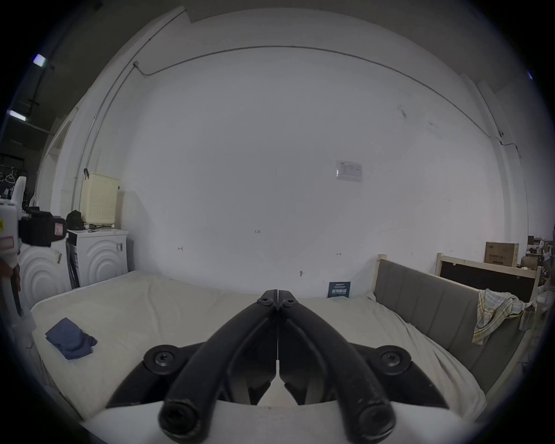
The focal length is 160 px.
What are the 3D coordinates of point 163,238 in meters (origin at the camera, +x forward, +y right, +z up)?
(1.201, -0.992, -0.139)

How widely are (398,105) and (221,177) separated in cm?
199.2

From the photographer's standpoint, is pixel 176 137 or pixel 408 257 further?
pixel 176 137

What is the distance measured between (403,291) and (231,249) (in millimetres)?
1180

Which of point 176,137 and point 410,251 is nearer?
point 410,251

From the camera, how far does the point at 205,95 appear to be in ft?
4.022

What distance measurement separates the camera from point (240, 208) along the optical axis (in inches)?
46.77

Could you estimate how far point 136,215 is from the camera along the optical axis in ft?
4.007

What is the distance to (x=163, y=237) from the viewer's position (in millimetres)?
1201

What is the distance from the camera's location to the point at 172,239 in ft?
3.926

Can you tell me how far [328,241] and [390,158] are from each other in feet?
3.132

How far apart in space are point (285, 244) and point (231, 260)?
0.416 meters

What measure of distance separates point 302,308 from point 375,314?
1.006m

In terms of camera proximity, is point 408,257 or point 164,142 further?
point 164,142

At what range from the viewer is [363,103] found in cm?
117.8

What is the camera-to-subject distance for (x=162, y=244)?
1.199 m

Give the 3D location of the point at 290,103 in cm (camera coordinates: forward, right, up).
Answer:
(119.7, 11.6, 104.8)

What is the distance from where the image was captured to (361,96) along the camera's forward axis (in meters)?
1.179

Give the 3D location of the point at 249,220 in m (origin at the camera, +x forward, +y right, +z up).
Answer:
(1.183, -0.207, 0.014)

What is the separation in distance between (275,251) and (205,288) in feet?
2.114

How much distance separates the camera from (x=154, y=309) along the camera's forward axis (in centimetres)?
63.1
